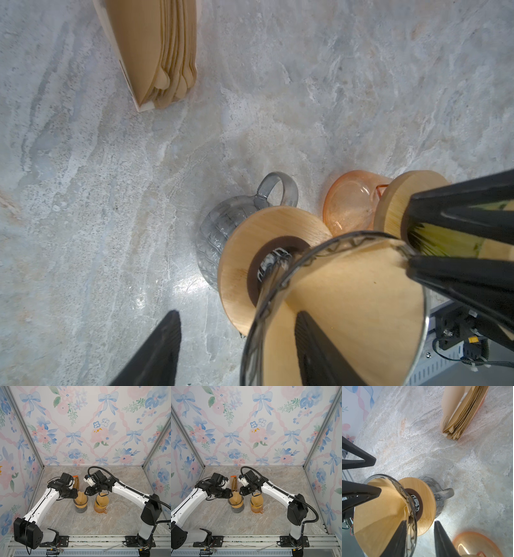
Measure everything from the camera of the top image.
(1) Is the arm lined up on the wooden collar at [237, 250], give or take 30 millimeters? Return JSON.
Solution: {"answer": true}
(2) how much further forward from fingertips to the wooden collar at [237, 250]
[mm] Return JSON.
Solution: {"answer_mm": 60}
